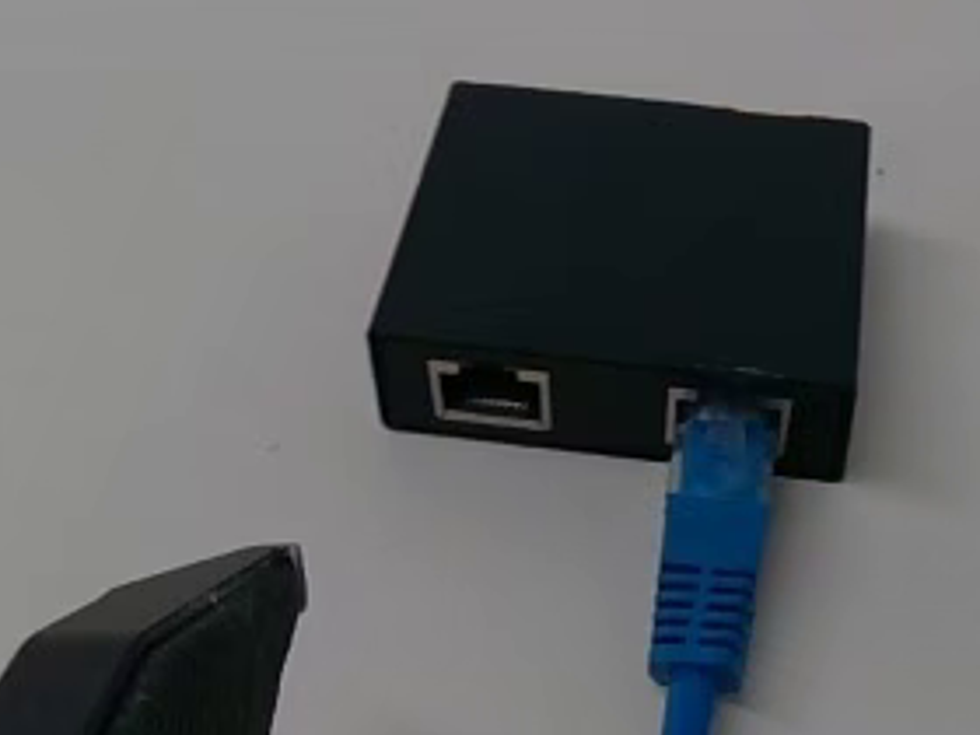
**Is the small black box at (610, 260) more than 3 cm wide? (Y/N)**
Y.

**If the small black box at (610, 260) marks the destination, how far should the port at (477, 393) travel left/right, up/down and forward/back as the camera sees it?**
Right 1.5 cm, up 1.5 cm, forward 0.1 cm.

